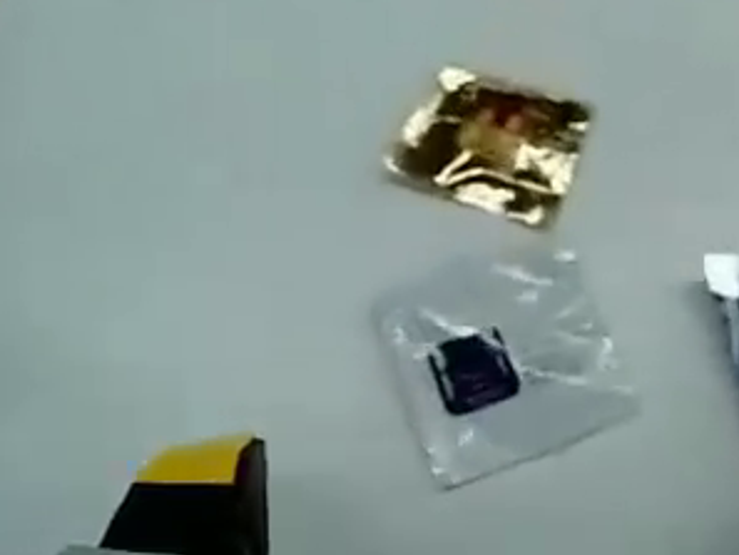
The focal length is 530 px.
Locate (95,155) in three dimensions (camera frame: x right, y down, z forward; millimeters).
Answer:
(-128, -49, 212)

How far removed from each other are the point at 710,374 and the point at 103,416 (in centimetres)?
19.7

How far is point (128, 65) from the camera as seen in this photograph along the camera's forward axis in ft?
0.777

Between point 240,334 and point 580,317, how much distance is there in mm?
107

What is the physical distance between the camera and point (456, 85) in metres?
0.199

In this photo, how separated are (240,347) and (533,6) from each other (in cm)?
19.9

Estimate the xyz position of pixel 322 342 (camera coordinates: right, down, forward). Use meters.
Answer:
(-0.015, 0.020, 0.160)

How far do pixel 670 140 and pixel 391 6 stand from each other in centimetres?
14.4

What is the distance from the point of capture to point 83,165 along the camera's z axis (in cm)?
21.0

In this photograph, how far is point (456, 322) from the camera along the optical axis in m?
0.157

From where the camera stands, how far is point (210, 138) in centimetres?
20.4

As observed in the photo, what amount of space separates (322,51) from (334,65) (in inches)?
0.50

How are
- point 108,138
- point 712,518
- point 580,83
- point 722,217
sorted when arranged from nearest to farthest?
point 712,518, point 722,217, point 580,83, point 108,138

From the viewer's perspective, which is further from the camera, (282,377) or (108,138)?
(108,138)

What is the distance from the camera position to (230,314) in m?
0.169

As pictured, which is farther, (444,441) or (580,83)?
(580,83)

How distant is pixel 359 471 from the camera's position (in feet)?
0.466

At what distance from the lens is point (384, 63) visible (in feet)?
0.692

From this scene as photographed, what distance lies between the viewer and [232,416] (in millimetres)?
154

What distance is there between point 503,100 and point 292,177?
87 millimetres

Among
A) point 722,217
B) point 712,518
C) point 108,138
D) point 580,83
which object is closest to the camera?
point 712,518

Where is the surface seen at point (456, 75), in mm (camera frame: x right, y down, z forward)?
(33, -82, 202)

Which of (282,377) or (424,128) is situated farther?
(424,128)
